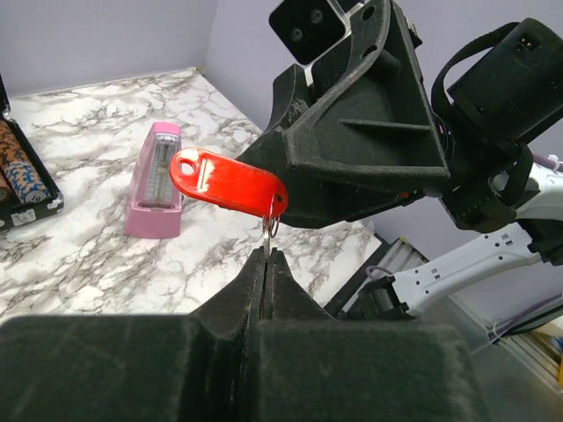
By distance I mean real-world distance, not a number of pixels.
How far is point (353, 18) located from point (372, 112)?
6.8 cm

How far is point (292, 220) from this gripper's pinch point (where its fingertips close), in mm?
26

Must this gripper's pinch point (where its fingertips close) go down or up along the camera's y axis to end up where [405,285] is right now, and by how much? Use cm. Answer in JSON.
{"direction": "down", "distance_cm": 8.8}

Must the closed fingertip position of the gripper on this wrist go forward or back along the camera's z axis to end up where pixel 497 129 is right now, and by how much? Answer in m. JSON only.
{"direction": "forward", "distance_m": 0.062}

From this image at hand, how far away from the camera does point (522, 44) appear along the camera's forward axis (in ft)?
0.640

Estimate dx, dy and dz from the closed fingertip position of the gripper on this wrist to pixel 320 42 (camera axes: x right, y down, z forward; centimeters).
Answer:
(3.1, -13.2, 7.6)

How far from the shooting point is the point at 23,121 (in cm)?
64.4

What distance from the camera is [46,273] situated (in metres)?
0.499

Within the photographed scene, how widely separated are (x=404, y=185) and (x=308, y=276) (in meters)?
0.559

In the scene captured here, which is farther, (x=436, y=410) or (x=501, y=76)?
(x=501, y=76)

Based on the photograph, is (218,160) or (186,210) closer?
(218,160)

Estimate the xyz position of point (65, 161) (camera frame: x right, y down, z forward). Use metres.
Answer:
(-0.402, -0.099, 0.628)

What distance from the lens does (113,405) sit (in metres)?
0.029

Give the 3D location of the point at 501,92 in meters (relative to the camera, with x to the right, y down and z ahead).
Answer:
(0.130, -0.073, 0.203)

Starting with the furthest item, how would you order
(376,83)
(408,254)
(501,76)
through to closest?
1. (408,254)
2. (501,76)
3. (376,83)

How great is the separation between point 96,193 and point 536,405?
96.0 cm

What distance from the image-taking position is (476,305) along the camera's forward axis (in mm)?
795

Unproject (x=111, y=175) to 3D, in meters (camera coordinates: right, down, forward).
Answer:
(-0.327, -0.075, 0.648)

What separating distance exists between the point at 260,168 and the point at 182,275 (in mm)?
469

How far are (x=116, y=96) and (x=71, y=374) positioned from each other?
0.888 meters

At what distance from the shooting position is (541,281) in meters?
0.689

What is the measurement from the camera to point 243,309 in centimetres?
8.5

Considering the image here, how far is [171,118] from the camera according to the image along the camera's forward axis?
0.812m

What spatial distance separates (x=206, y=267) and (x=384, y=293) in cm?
30.4

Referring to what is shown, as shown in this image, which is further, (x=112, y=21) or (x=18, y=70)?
(x=112, y=21)

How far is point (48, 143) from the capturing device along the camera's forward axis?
0.636m

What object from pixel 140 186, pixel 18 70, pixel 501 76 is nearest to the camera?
pixel 501 76
